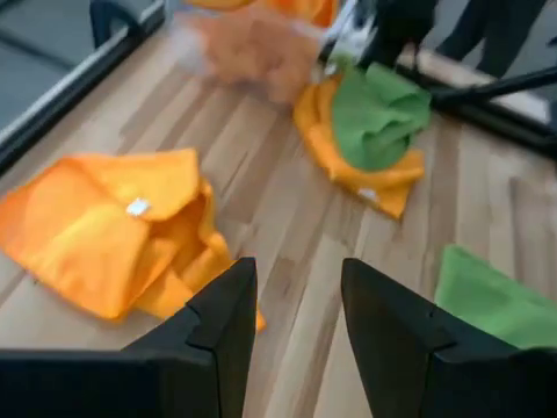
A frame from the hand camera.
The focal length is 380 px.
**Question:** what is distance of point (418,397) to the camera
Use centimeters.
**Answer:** 6 cm.

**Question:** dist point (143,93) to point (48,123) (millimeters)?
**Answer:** 135 mm.

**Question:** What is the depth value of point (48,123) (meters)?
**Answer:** 0.45 m.

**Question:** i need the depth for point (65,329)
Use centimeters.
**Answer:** 34 cm.

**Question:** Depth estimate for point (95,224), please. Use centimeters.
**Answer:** 39 cm.

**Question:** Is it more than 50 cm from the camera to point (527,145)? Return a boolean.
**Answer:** True

